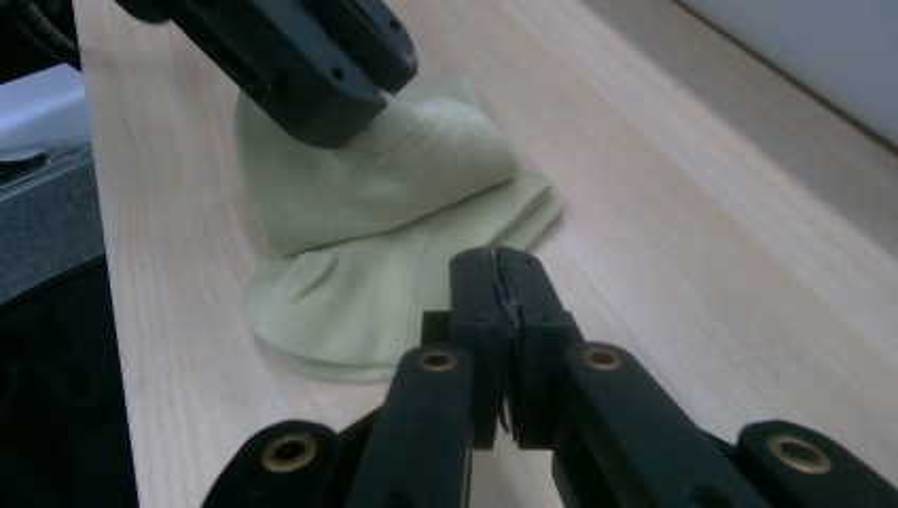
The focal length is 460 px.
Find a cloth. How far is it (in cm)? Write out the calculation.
Location: (342, 295)
Edges: (269, 245), (559, 213)
Apparent size = sqrt((559 - 269)**2 + (245 - 213)**2) = 292 px
Physical size ~ 9.5 cm
Distance = focal length * physical size / apparent size = 460 * 9.5 / 292 = 15.0 cm
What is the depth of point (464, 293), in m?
0.079
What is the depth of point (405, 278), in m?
0.141
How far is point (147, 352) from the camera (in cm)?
14.5
